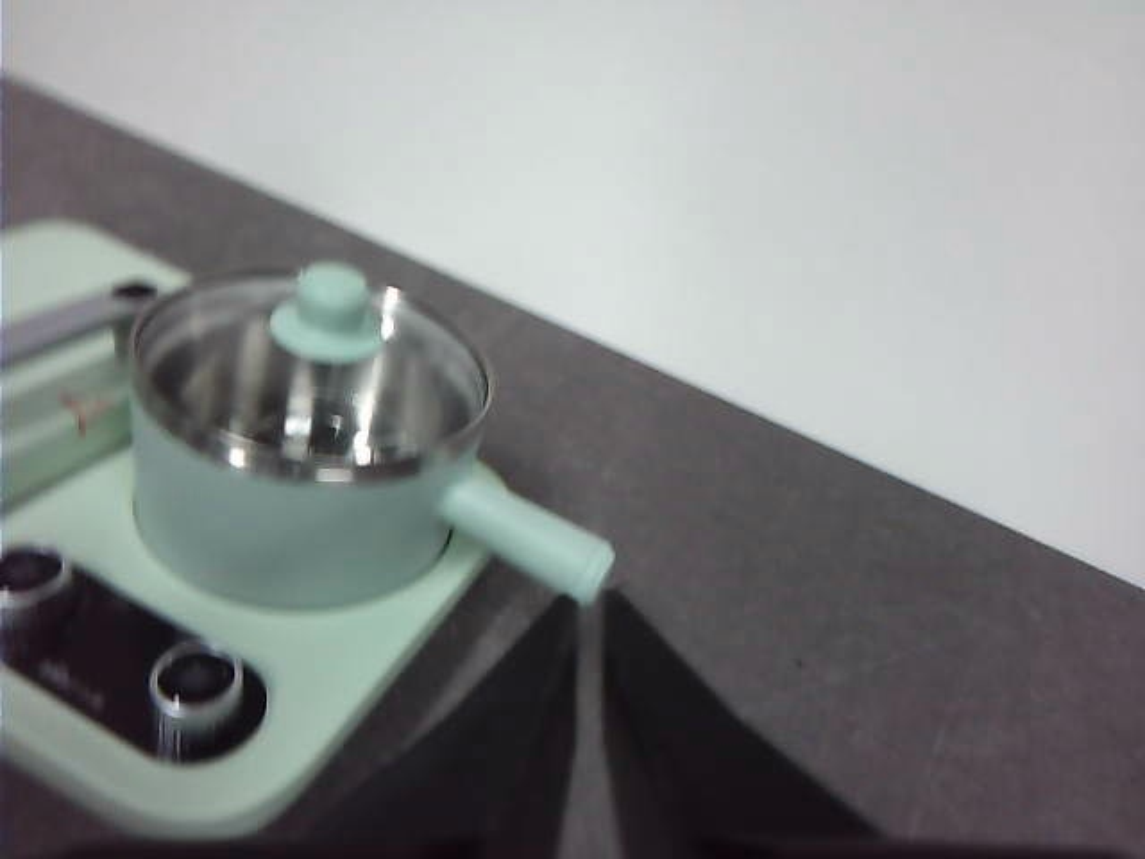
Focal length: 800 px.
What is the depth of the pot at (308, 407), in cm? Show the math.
True size ≈ 14.4 cm
Edge pixels: (367, 286), (374, 595)
Size in pixels = √((374 − 367)² + (595 − 286)²) = 309 px
Depth = focal length × true size / size in pixels = 800 × 14.4 / 309 = 37.3 cm
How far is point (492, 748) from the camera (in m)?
0.079
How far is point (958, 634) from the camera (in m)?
0.591
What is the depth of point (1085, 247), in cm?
63.1
